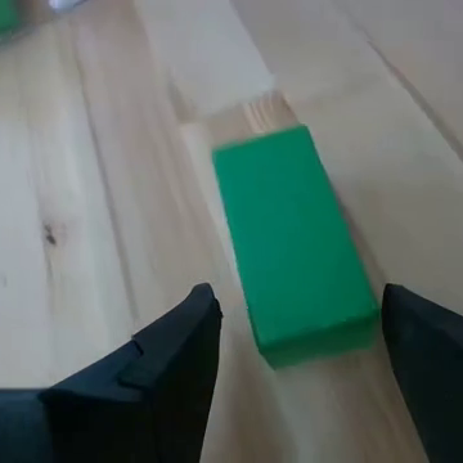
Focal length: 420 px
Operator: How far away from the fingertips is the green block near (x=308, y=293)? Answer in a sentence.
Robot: The separation between the fingertips and the green block near (x=308, y=293) measures 12mm.
